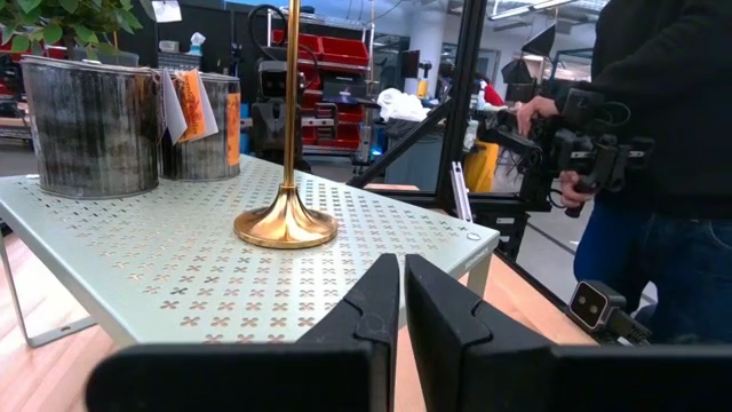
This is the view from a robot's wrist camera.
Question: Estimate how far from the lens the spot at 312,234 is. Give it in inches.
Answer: 9.1 inches

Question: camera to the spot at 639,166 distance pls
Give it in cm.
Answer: 67.5 centimeters

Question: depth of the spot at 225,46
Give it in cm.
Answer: 502.1 centimeters

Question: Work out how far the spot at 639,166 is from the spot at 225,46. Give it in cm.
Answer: 543.4 centimeters

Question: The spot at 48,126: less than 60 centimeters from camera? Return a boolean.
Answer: true

